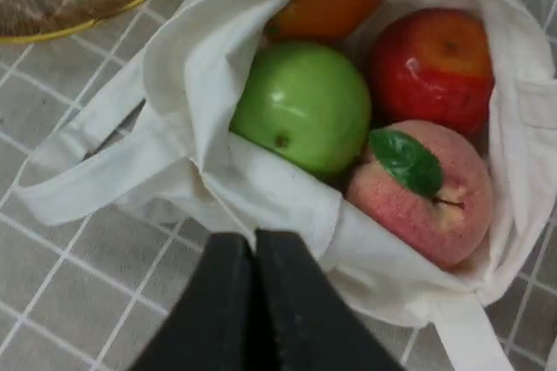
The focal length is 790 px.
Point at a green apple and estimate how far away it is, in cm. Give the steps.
Location: (301, 116)
Edges: (250, 73), (366, 135)
Apparent size = sqrt((366 - 250)^2 + (135 - 73)^2) = 132 px
Actual size ≈ 6.7 cm
Depth = focal length * actual size / apparent size = 790 * 6.7 / 132 = 40.1 cm
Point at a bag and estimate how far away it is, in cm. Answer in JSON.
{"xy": [180, 171], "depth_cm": 40.4}
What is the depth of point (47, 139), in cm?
43.9
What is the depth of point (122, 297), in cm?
42.1
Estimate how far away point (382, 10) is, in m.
0.433
